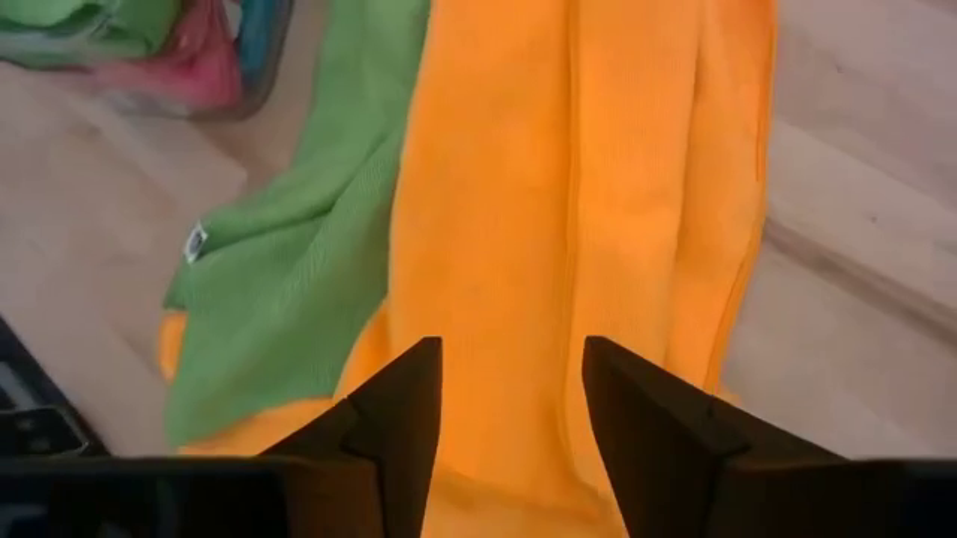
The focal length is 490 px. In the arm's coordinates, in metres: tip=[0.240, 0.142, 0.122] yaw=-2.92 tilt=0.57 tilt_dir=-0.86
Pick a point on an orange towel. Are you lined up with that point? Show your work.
Orange towel: pixel (579, 209)
Going straight down, the gripper lands at: (569, 348)
Error right in the picture ≈ 0.006 m
Error up in the picture ≈ 0.060 m
Picture right, in the arm's axes = (cos(yaw), sin(yaw)) = (cos(-2.92), sin(-2.92)) = (-0.976, -0.220)
Picture up, in the arm's axes = (-sin(yaw), cos(yaw)) = (0.220, -0.976)
Move = error right * picture right + error up * picture up = 0.006 * (-0.976, -0.220) + 0.060 * (0.220, -0.976) = (0.007, -0.060) m
Goal = tip + move = (0.240, 0.142) + (0.007, -0.060) = (0.247, 0.082) m
Distance to move = sqrt(0.007^2 + (-0.060)^2) = 0.060 m
Lined up (within 0.02 m)? 0.060 >= 0.02, so no
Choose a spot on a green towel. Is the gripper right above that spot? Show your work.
Green towel: pixel (280, 286)
Going straight down, the gripper lands at: (569, 348)
Error right in the picture ≈ -0.144 m
Error up in the picture ≈ 0.030 m
Picture right, in the arm's axes = (cos(yaw), sin(yaw)) = (cos(-2.92), sin(-2.92)) = (-0.976, -0.220)
Picture up, in the arm's axes = (-sin(yaw), cos(yaw)) = (0.220, -0.976)
Move = error right * picture right + error up * picture up = -0.144 * (-0.976, -0.220) + 0.030 * (0.220, -0.976) = (0.147, 0.002) m
Goal = tip + move = (0.240, 0.142) + (0.147, 0.002) = (0.387, 0.144) m
Distance to move = sqrt(0.147^2 + 0.002^2) = 0.147 m
Lined up (within 0.02 m)? 0.147 >= 0.02, so no
